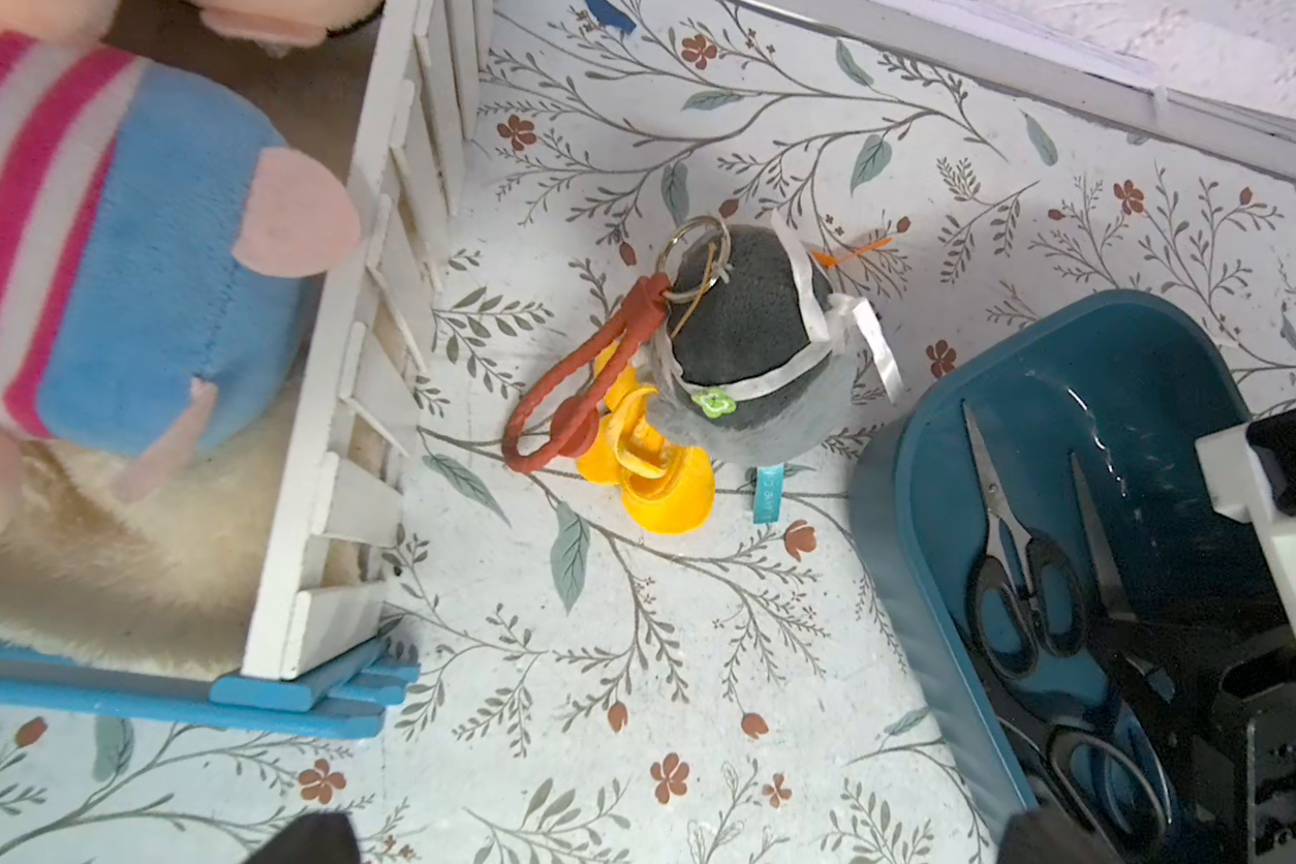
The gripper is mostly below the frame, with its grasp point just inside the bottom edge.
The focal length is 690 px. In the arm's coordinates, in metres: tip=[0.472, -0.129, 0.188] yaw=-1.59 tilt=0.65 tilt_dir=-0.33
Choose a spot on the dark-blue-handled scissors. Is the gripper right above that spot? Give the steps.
Dark-blue-handled scissors: at (1050, 635)
Going straight down, the gripper lands at: (592, 667)
Offset right in the picture: about 0.200 m
Offset up in the picture: about 0.007 m
Picture right, in the arm's axes = (cos(yaw), sin(yaw)) = (cos(-1.59), sin(-1.59)) = (-0.019, -1.000)
Picture up, in the arm's axes = (-sin(yaw), cos(yaw)) = (1.000, -0.019)
Move = offset right * picture right + offset up * picture up = 0.200 * (-0.019, -1.000) + 0.007 * (1.000, -0.019) = (0.003, -0.200) m
Goal = tip + move = (0.472, -0.129) + (0.003, -0.200) = (0.475, -0.329) m
Length of the move = sqrt(0.003^2 + (-0.200)^2) = 0.200 m
Lined up (within 0.02 m)? 0.200 >= 0.02, so no
